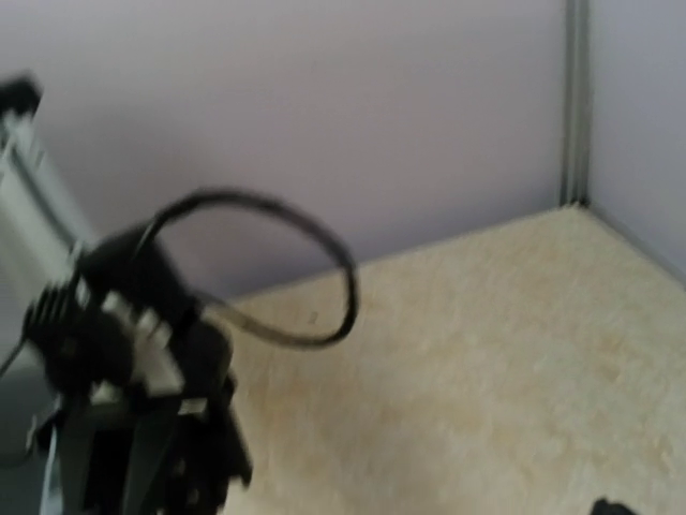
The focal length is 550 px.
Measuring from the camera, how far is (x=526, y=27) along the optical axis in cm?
74.8

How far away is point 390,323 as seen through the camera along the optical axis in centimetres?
70.0

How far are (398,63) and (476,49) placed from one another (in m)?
0.123

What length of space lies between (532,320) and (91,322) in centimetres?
56.9

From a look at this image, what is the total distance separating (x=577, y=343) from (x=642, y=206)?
0.299 metres

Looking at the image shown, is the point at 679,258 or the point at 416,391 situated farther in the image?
the point at 679,258

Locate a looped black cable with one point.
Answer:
[352, 290]

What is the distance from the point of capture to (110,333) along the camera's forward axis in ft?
0.749

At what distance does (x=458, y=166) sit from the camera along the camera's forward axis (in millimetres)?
837

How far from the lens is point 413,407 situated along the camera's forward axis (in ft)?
1.902

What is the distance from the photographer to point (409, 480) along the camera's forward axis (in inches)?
19.86

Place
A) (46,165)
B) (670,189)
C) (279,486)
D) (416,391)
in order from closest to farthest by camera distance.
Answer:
(46,165) → (279,486) → (416,391) → (670,189)

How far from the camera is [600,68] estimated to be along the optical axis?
766mm

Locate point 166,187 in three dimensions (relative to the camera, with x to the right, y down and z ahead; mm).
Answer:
(-232, -96, 722)

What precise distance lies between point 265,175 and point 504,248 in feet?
1.209

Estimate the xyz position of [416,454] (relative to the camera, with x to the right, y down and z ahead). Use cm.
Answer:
(7.9, 19.7, 52.8)

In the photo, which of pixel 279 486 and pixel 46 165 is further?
pixel 279 486

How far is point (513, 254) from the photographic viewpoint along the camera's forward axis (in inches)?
30.89
